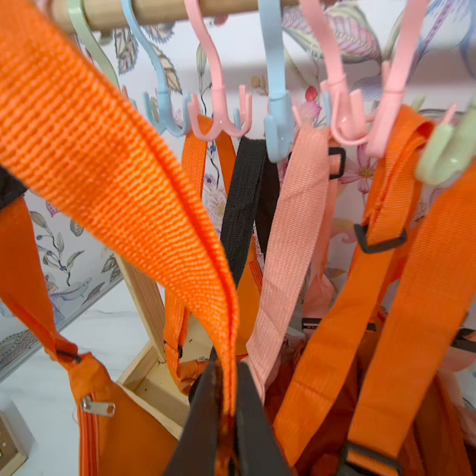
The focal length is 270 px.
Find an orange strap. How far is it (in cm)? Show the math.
Position in the image: (73, 142)
Opposite edges: (49, 201), (138, 113)
Size in pixels = sqrt((138 - 49)**2 + (201 - 113)**2) = 125 px
Actual size ~ 2.8 cm
Depth = focal length * actual size / size in pixels = 270 * 2.8 / 125 = 6.0 cm
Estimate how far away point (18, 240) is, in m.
0.130
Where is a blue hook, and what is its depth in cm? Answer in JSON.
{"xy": [280, 119], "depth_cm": 19.4}
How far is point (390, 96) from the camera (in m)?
0.154
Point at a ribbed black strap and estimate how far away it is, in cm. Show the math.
Position in the image: (251, 152)
Opposite edges: (226, 207), (255, 213)
Size in pixels = sqrt((255 - 226)**2 + (213 - 207)**2) = 30 px
Actual size ~ 2.6 cm
Depth = focal length * actual size / size in pixels = 270 * 2.6 / 30 = 23.4 cm
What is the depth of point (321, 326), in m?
0.203
